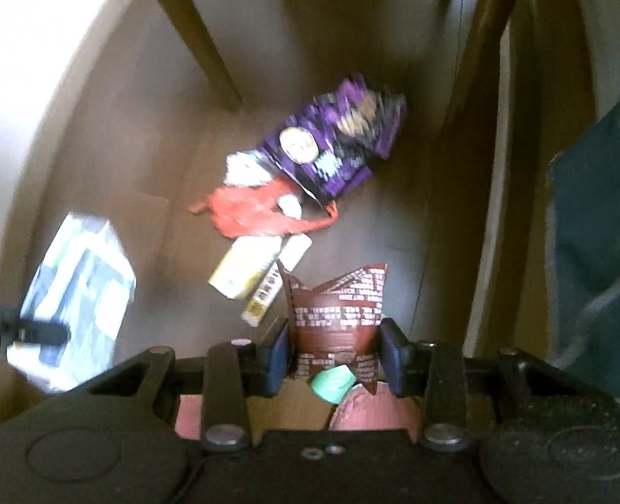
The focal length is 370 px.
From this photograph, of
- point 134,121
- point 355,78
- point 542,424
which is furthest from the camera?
point 134,121

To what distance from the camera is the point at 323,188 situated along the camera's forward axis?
0.499 meters

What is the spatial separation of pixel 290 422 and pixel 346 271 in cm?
24.4

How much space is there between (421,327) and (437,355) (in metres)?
0.443

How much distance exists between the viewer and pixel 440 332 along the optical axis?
0.497 meters

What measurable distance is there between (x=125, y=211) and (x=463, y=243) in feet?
1.854

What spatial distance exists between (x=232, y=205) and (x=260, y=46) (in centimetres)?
31.3

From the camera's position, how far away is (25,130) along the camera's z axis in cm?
57.4

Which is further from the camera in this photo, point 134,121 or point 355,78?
point 134,121

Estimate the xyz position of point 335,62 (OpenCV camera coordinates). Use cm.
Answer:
(4.0, -32.1, 57.0)

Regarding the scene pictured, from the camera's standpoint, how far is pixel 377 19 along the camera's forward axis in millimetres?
568

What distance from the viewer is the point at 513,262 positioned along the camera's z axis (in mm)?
439

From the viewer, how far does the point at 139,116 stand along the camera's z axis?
24.56 inches

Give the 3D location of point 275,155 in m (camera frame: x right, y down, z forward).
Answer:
(-0.047, -0.130, 0.492)

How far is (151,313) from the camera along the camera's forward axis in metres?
0.576

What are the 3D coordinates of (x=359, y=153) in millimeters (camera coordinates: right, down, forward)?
(69, -139, 510)

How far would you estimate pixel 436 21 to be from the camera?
0.549 metres

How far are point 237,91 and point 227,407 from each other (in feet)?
1.891

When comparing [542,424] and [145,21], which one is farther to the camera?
[145,21]

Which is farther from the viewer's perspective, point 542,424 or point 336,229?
point 336,229

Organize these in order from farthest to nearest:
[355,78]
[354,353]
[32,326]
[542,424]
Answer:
[355,78] > [32,326] > [354,353] > [542,424]

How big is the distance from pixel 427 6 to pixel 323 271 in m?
0.524

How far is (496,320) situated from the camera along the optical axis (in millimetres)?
441
